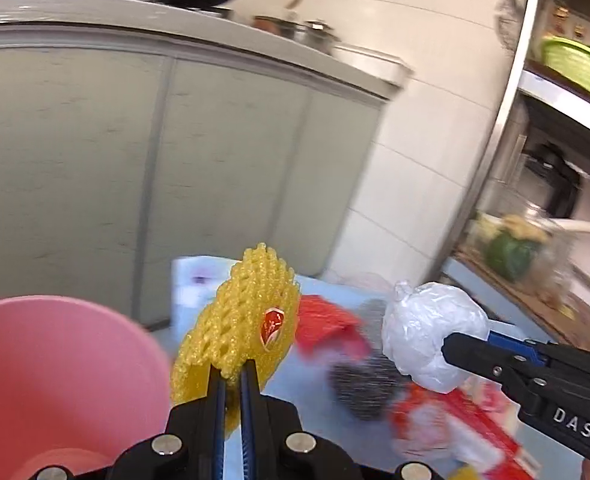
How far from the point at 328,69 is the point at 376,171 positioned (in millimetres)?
440

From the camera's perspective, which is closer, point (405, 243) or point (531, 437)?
point (531, 437)

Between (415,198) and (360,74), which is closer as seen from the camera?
(360,74)

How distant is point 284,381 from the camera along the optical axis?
30.8cm

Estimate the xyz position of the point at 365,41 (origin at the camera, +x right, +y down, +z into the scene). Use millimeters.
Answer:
(267, -689, 1144)

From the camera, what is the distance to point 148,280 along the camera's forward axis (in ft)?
2.622

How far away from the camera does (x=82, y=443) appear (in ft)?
1.075

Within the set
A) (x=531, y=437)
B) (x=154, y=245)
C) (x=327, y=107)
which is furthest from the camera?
(x=327, y=107)

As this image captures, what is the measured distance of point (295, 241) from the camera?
3.816 ft

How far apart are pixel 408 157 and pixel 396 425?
0.990m

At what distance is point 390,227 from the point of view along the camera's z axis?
3.977 feet

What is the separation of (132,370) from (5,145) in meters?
0.433

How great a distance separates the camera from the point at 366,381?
0.293 meters

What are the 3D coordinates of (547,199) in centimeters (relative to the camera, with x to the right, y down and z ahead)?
(60.1, -11.1, 72.3)

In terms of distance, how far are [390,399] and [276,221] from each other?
0.786m

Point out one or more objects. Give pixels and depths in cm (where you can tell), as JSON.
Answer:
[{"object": "yellow foam fruit net", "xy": [237, 320]}, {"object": "pink bin", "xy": [20, 401], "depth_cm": 28.1}, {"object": "metal shelf rack", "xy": [531, 52]}]

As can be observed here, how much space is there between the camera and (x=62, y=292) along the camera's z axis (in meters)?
0.636

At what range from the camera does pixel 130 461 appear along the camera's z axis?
6.1cm
